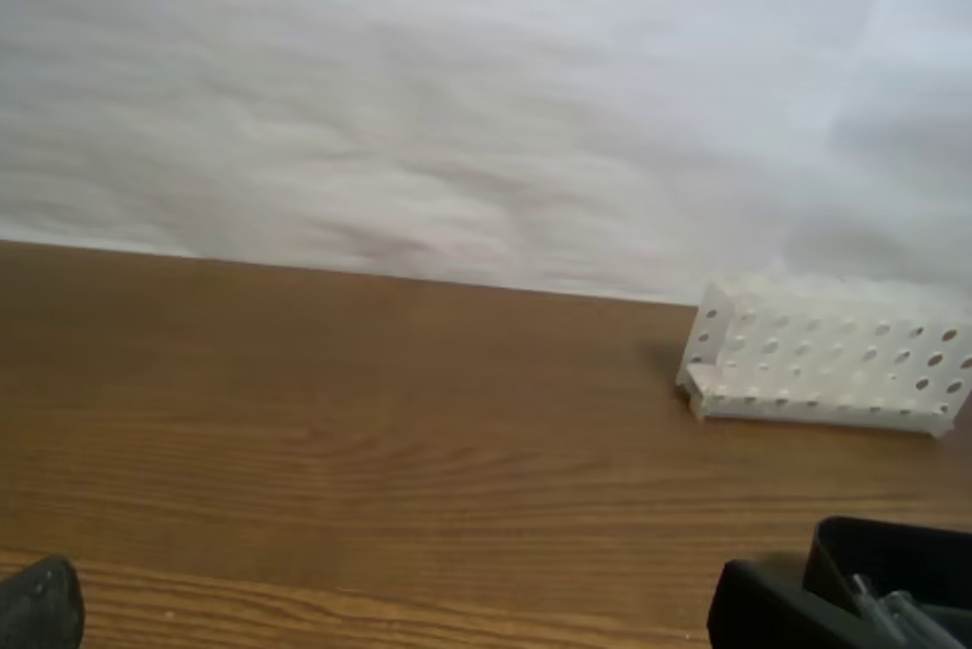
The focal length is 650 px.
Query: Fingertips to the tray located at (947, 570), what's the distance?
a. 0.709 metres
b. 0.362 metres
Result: b.
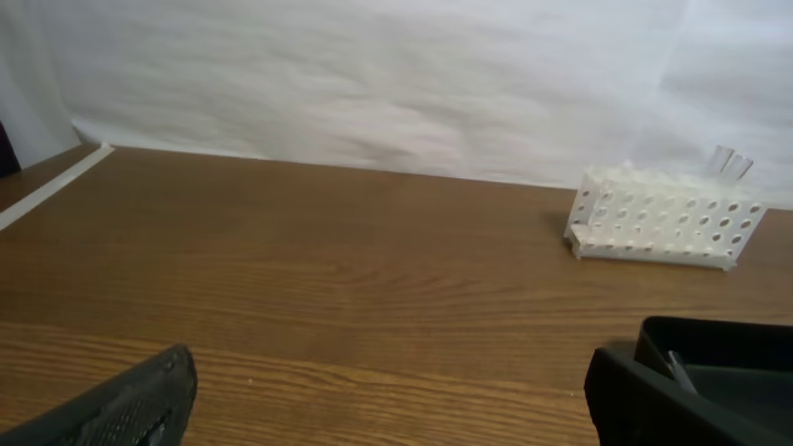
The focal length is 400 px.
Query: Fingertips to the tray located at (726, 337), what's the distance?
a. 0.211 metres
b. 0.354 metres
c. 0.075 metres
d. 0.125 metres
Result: b.
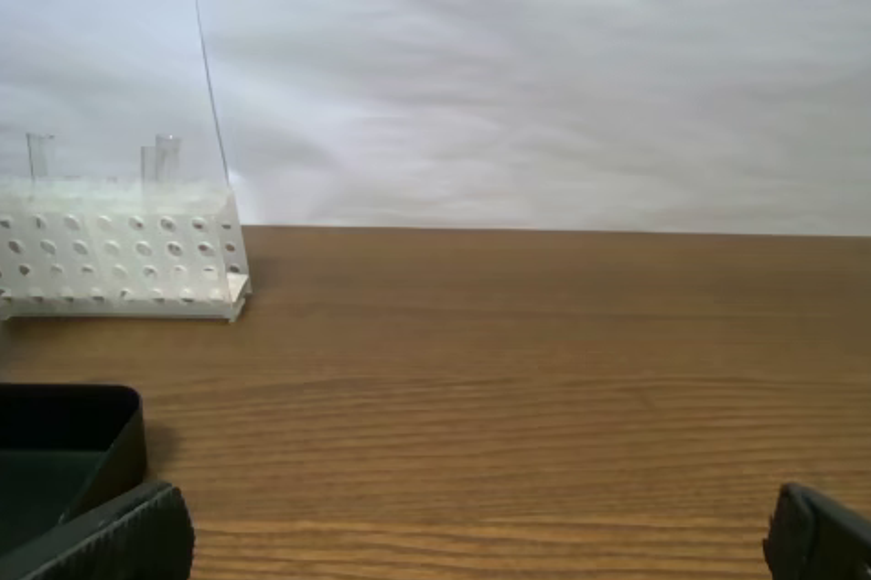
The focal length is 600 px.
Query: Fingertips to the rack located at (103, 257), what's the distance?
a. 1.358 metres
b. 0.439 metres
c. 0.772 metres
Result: b.
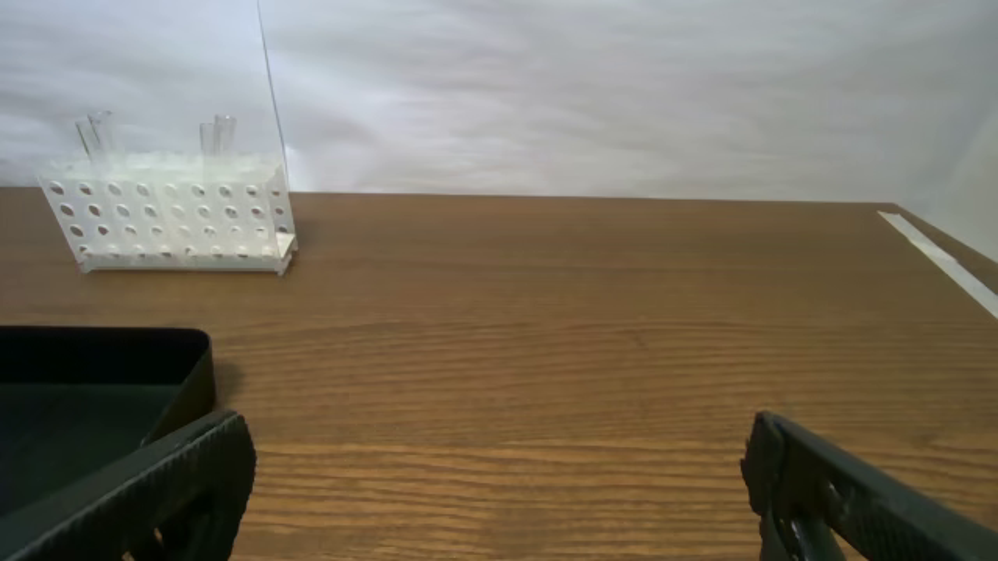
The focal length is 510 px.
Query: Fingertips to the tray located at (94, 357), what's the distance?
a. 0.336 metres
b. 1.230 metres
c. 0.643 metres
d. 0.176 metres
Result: a.
